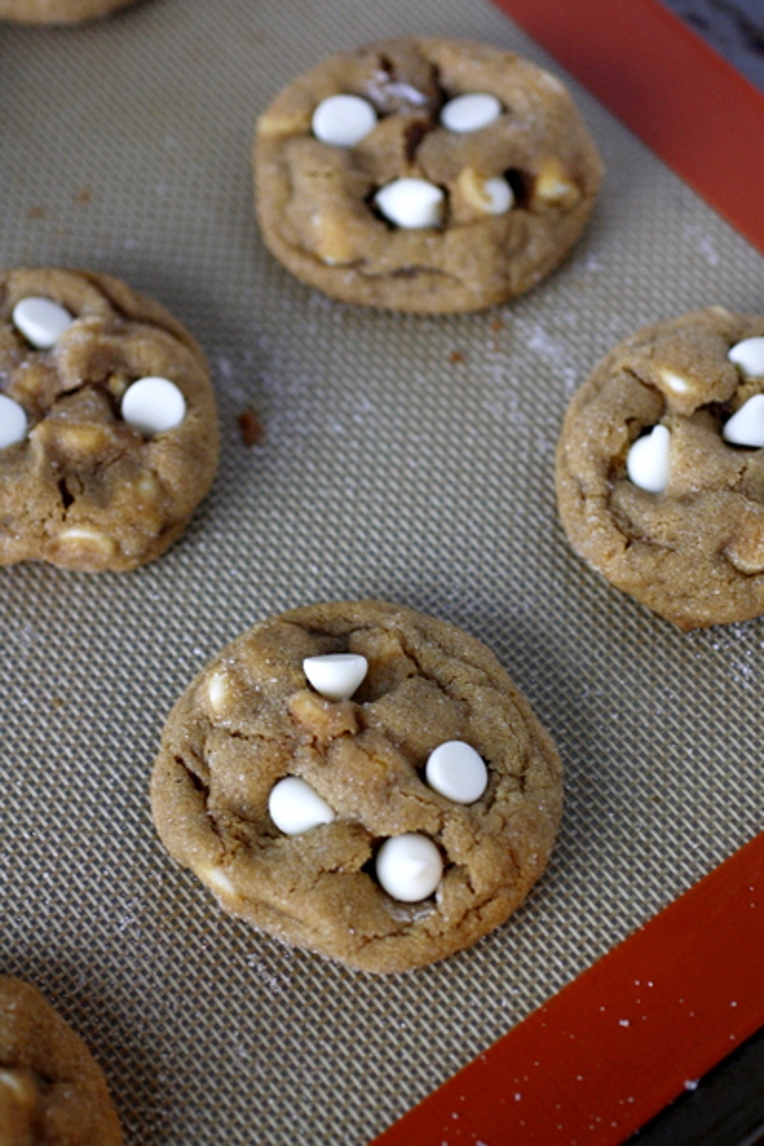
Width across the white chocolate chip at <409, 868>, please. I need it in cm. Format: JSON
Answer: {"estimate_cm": 1.1}
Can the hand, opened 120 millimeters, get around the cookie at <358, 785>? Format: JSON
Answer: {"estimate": true}
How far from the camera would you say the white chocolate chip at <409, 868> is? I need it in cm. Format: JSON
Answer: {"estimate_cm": 28.3}
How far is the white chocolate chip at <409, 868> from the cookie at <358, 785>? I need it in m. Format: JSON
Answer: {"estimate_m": 0.016}
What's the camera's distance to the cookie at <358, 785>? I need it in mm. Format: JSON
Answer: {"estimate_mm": 287}
